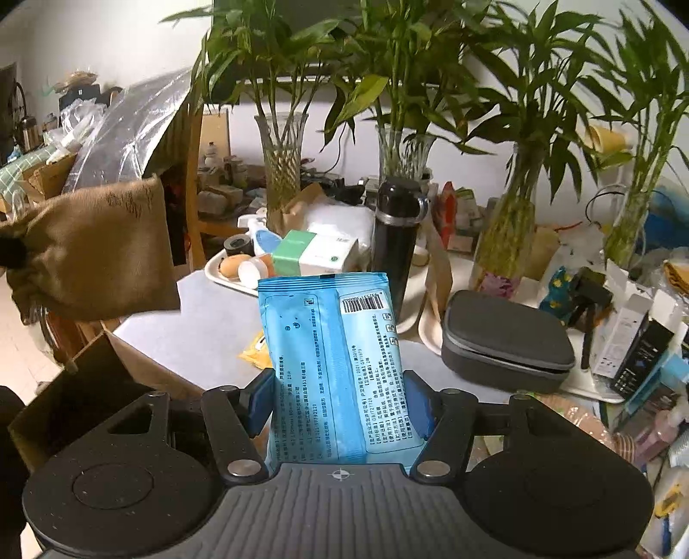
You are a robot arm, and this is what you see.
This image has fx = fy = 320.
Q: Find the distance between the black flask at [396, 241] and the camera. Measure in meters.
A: 0.436 meters
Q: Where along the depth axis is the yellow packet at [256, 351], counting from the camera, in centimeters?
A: 44.2 centimeters
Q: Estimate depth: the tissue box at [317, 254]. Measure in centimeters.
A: 53.7 centimeters
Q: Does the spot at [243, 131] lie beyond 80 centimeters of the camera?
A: Yep
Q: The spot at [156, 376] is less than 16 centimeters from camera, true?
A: Nope
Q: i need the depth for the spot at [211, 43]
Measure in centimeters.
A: 41.1 centimeters
